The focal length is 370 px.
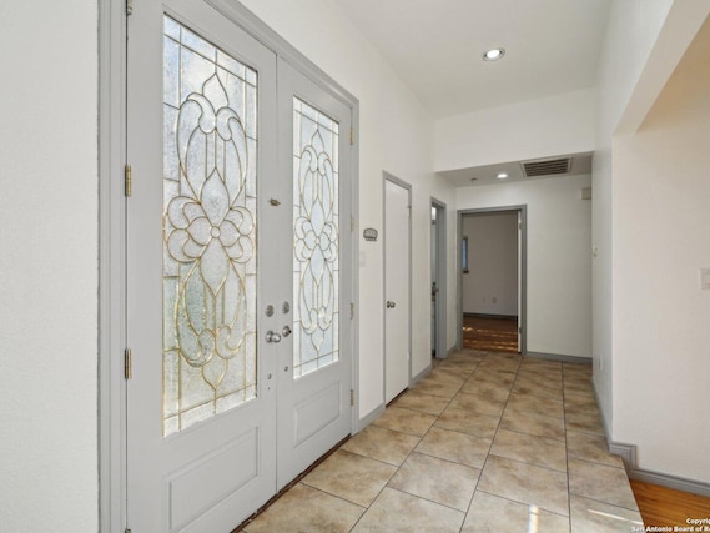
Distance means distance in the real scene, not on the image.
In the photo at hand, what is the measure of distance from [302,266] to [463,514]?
1639 mm

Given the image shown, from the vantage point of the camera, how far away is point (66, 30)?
1.14 metres

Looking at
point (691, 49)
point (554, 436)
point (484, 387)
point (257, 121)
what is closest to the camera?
point (257, 121)

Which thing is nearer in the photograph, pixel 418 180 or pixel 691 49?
pixel 691 49

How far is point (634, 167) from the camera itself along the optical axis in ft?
8.61

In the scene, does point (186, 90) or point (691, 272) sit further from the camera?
point (691, 272)

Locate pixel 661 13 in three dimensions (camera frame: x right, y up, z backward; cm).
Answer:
(120, 99, -150)

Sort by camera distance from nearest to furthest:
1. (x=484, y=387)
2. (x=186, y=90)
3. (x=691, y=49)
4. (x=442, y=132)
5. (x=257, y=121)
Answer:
(x=186, y=90) → (x=257, y=121) → (x=691, y=49) → (x=484, y=387) → (x=442, y=132)

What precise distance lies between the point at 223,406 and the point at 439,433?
6.12 feet

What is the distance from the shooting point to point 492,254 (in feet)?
28.9

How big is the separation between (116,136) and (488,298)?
863 cm

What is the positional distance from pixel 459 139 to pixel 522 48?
145 cm

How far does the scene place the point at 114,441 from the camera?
4.15ft

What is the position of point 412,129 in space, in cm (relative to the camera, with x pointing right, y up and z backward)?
(61, 149, -402)

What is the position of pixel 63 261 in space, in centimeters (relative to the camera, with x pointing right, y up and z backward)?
(-94, 2, -114)

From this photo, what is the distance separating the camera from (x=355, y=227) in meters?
2.84

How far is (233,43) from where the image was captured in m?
1.78

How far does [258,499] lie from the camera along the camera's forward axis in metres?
1.93

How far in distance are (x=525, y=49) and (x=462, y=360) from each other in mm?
3708

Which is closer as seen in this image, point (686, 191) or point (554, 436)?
point (686, 191)

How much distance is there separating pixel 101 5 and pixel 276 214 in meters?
1.12

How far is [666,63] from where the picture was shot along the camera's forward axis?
1.75 metres

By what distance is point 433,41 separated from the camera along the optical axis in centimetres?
310
